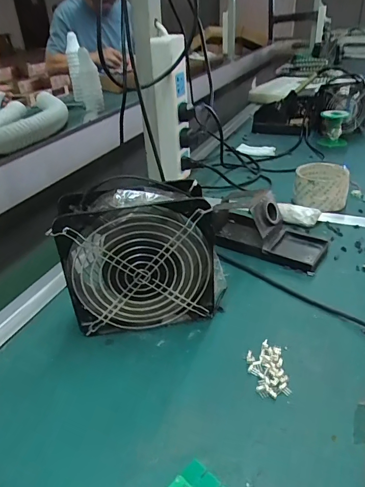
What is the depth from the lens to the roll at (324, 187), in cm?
64.0
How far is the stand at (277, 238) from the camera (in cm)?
53.0
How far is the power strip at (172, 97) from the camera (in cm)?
60.3
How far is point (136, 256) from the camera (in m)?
0.372
